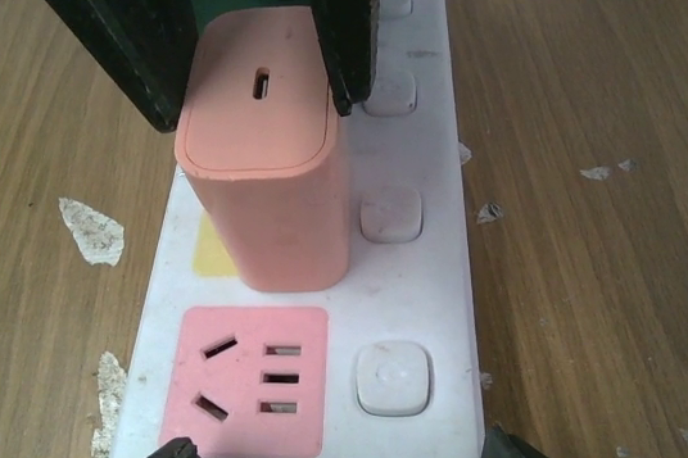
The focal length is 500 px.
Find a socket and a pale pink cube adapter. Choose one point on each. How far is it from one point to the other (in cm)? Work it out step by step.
Socket: pixel (247, 388), depth ≈ 10.7 cm
Pale pink cube adapter: pixel (258, 140), depth ≈ 8.3 cm
Gap in the image plane ≈ 4.6 cm
Depth gap = 10.7 − 8.3 = 2.4 cm
Distance = √(gap in the image plane² + depth gap²) = √(4.6² + 2.4²) = 5.2 cm
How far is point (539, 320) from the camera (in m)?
0.141
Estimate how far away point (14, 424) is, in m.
0.139
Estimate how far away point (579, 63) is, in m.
0.184
